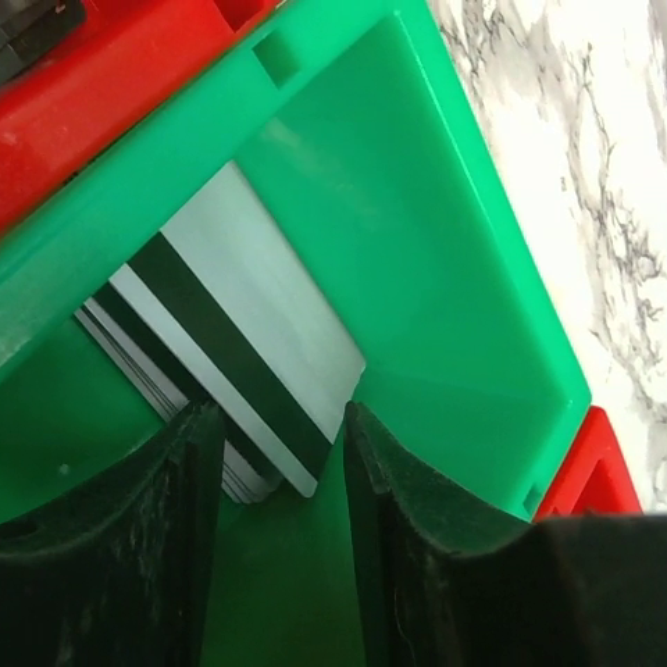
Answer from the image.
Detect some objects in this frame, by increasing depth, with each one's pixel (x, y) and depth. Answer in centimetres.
red plastic bin: [594, 477]; 15.3 cm
white black striped card: [218, 305]; 15.7 cm

